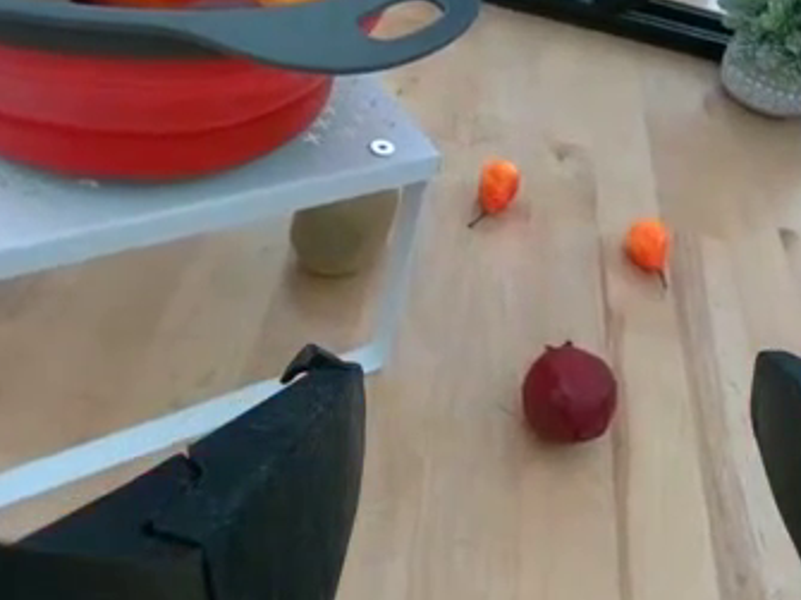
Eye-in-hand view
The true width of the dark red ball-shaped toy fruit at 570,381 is 4.4 centimeters.
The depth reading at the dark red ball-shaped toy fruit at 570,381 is 36.8 centimeters.
